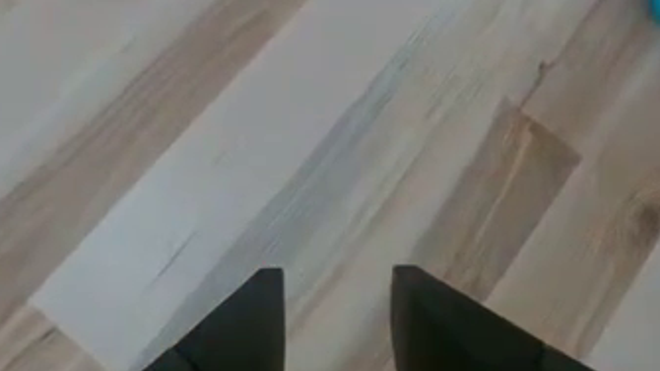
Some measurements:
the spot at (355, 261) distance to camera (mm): 245
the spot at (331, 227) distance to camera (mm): 247
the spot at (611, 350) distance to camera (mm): 252
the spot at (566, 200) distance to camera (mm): 266
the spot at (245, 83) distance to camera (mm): 257
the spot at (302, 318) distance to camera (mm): 236
